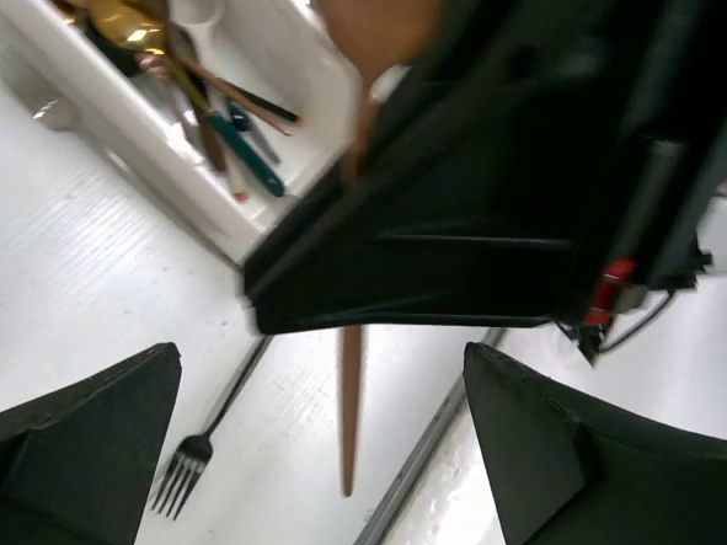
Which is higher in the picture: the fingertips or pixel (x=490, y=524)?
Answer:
The fingertips.
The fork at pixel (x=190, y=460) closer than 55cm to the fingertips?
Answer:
yes
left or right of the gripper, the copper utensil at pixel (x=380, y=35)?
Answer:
Right!
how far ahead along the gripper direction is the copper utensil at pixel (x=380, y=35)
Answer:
About 4.2cm.
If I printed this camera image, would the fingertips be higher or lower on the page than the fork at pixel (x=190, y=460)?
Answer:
Higher.
